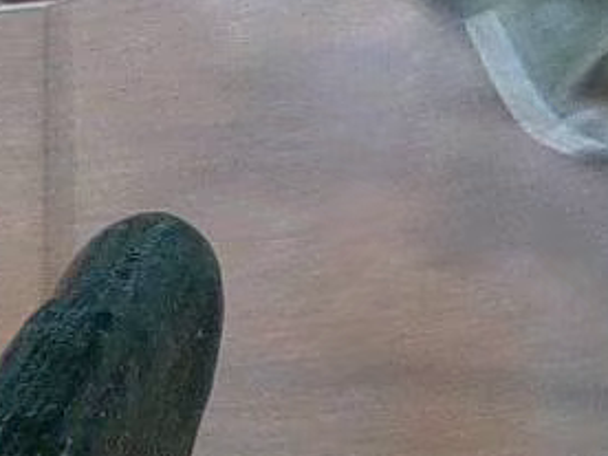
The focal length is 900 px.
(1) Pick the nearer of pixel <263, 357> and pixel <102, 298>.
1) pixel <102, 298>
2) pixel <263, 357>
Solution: 1)
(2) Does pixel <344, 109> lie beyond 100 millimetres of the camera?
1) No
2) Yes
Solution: 2)
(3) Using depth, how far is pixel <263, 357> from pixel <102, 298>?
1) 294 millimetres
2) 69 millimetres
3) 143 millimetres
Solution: 2)
